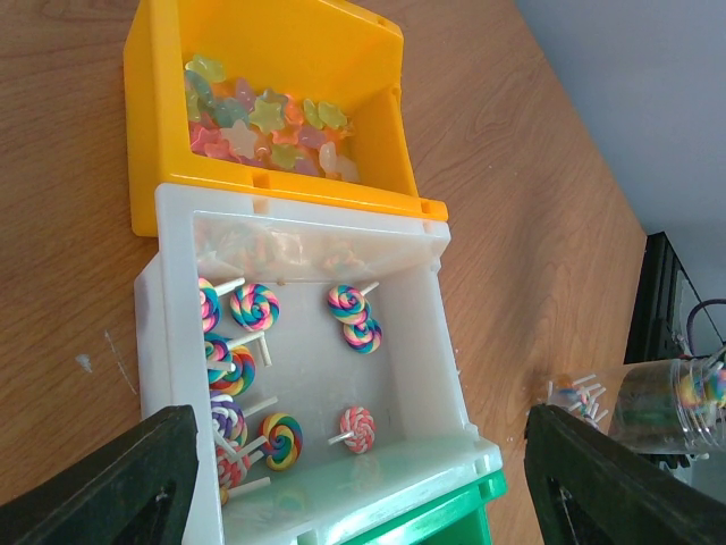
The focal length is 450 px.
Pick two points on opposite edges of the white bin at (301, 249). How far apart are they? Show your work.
Actual size ≈ 16.0 cm
Edges: (139, 370), (452, 351)
Size in the image = √((452 − 139)² + (370 − 351)²) = 314 px
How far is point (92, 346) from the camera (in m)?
0.182
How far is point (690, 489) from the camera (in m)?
0.059
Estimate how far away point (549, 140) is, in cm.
55.2
